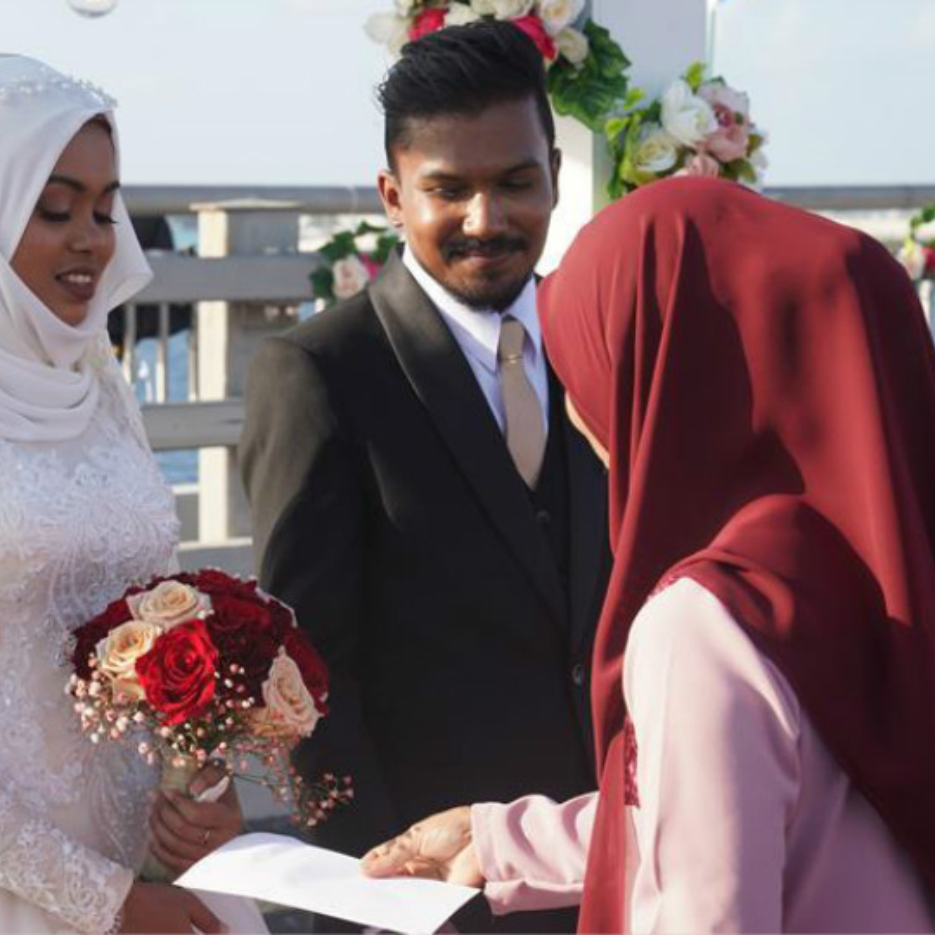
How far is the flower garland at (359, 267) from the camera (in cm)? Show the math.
Opposite edges: (316, 299), (389, 226)
Physical size ~ 30.5 cm
Size in the image = sqrt((389 - 316)**2 + (299 - 226)**2) = 103 px
Focal length ~ 1880 px
Distance from the camera = focal length * physical size / size in the image = 1880 * 30.5 / 103 = 556.7 cm
